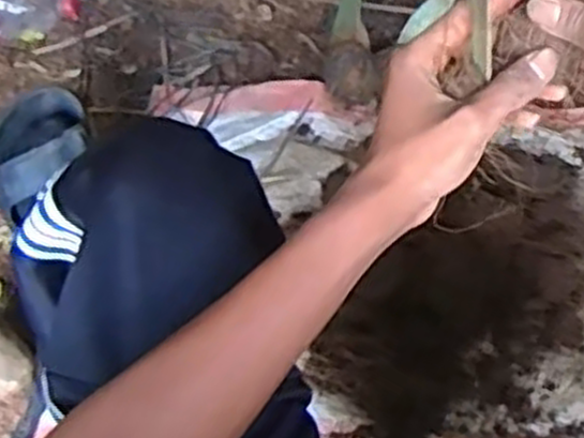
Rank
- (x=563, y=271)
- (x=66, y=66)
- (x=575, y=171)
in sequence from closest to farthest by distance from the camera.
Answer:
1. (x=563, y=271)
2. (x=575, y=171)
3. (x=66, y=66)

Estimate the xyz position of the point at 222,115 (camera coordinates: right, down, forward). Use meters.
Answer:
(-0.084, -0.136, 1.136)

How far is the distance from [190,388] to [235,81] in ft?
2.68

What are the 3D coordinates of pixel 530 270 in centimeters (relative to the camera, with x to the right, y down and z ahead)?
(25.9, 5.6, 88.9)

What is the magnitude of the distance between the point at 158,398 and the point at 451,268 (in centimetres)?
47.8

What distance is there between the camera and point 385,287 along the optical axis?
85.8 cm

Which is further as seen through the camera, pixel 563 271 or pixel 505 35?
pixel 563 271

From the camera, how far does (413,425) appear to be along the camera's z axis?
851 mm

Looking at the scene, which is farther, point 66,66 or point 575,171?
point 66,66

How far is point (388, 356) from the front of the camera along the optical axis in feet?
2.81

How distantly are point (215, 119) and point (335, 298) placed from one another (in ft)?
2.29

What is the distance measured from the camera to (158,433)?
0.43 metres

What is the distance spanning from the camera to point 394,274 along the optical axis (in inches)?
33.81

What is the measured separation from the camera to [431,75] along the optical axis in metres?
0.47

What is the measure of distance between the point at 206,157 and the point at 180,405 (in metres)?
0.15

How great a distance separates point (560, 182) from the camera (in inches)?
38.25

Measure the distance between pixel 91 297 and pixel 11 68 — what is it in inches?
35.62

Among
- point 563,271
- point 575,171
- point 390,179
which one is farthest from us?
point 575,171

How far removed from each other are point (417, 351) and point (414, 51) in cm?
45.5

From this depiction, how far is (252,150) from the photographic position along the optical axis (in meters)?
1.10

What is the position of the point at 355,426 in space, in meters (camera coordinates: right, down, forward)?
(0.069, 0.216, 0.892)

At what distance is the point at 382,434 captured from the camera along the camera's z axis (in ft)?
2.81

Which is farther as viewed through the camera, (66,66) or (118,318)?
(66,66)
